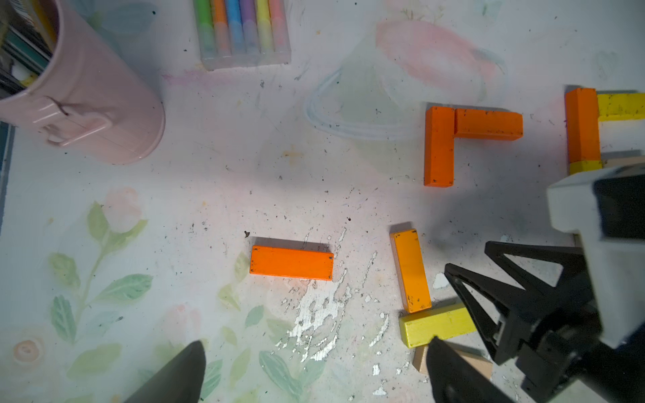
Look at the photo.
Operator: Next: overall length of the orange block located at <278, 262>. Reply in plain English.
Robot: I'd put the orange block located at <278, 262> at 8.9 cm.
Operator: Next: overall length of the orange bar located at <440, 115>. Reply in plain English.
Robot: I'd put the orange bar located at <440, 115> at 9.1 cm.
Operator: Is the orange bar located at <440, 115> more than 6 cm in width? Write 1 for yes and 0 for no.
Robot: 0
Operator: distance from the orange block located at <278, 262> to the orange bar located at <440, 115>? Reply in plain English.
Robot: It comes to 24.9 cm.
